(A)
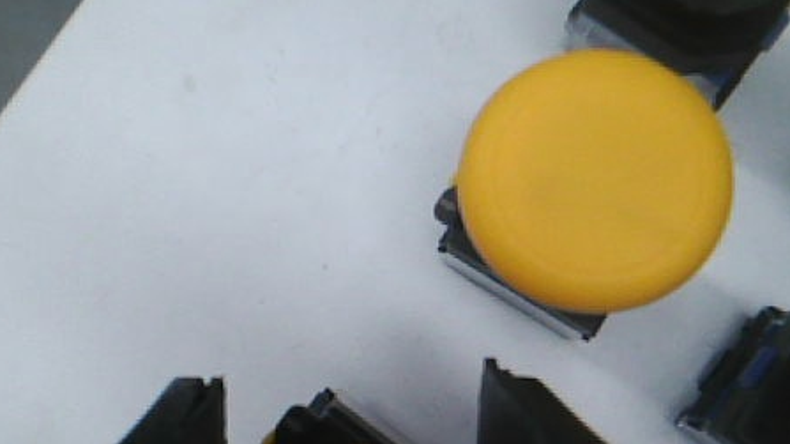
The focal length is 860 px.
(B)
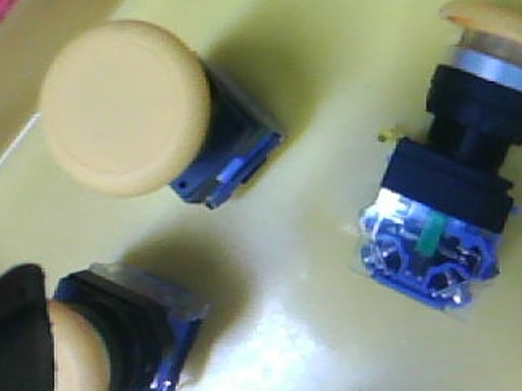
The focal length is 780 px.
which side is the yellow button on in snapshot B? Left.
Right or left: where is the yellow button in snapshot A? Right.
